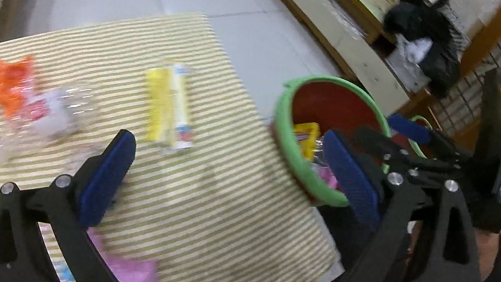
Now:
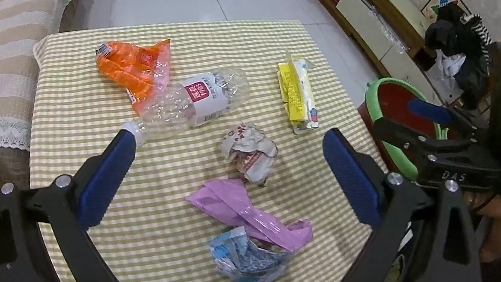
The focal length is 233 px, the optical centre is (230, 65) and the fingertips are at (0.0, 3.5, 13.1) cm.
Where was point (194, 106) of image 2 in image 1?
[34, 126]
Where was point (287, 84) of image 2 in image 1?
[156, 94]
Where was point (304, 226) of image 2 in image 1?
[146, 269]
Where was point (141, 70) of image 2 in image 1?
[11, 86]
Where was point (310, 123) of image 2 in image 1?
[176, 143]
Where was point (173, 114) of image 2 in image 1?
[25, 132]
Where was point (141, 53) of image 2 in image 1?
[10, 70]
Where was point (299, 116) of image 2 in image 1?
[156, 136]
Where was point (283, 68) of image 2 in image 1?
[152, 74]
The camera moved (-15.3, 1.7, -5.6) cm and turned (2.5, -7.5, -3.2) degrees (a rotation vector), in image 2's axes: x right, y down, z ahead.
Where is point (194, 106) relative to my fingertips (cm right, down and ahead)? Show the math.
Match in image 1: (34, 126)
Lens distortion: too large to triangulate
Estimated depth ~ 26.3 cm
Right of the camera ~ -4.2 cm
Down from the camera ~ 4.8 cm
From the fingertips = (right, down, depth) - fingertips = (-4.2, 4.8, 26.3) - (0.0, 3.5, 13.1) = (-4.2, 1.3, 13.2) cm
If I closed now, would that point be between the fingertips? no
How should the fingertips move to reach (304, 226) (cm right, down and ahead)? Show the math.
Match in image 1: (146, 269)
Lens distortion: too large to triangulate
Estimated depth ~ 19.9 cm
Right of the camera ~ 8.1 cm
Down from the camera ~ 17.6 cm
From the fingertips = (right, down, depth) - fingertips = (8.1, 17.6, 19.9) - (0.0, 3.5, 13.1) = (8.1, 14.1, 6.8) cm
If I closed now, would that point be between the fingertips? no
